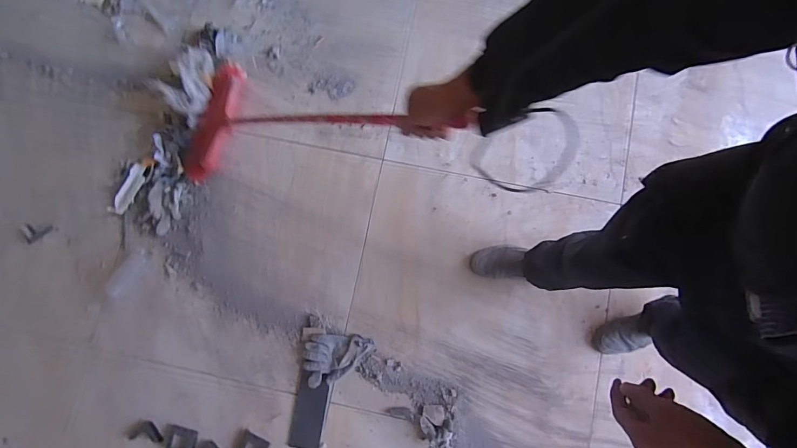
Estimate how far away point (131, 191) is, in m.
1.213
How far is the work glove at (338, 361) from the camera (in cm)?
119.2
